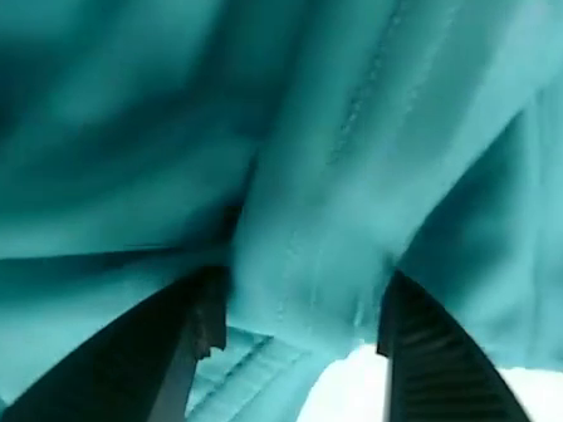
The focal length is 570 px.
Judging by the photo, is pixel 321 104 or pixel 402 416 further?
pixel 321 104

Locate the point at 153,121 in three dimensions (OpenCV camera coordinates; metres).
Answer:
(-0.027, -0.019, 0.118)

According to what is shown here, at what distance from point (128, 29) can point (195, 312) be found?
0.06m

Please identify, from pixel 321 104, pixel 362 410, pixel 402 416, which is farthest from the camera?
pixel 362 410

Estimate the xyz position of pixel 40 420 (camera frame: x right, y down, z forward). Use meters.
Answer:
(-0.036, 0.031, 0.084)

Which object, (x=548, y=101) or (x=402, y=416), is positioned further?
(x=548, y=101)

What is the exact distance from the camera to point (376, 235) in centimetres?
12.1

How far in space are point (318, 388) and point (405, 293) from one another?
51mm

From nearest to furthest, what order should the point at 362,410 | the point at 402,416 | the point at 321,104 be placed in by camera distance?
the point at 402,416, the point at 321,104, the point at 362,410

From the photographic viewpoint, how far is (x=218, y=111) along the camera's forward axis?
0.384 ft

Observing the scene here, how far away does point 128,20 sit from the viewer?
0.357 ft

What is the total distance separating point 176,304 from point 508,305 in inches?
2.97

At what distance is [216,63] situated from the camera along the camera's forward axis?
11.5cm

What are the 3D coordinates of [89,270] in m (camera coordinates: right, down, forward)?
(-0.043, 0.013, 0.126)

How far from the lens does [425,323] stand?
11.1cm

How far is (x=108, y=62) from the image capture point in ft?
0.37

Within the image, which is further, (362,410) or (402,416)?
(362,410)

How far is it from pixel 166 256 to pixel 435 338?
60mm

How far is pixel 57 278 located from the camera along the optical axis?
12.6 cm

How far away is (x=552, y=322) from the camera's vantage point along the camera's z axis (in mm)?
137

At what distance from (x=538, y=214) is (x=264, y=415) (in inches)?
3.20

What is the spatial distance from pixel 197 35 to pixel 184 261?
0.05 meters

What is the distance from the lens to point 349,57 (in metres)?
0.11
